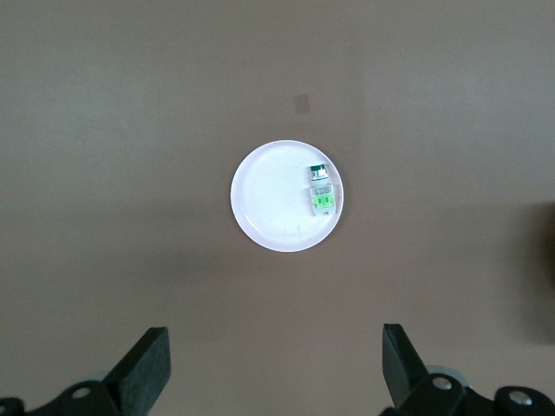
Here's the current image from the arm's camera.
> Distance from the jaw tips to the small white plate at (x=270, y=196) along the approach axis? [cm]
44.5 cm
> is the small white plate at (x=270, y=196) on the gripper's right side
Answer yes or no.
no
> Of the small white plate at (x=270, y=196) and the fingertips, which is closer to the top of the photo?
the small white plate at (x=270, y=196)
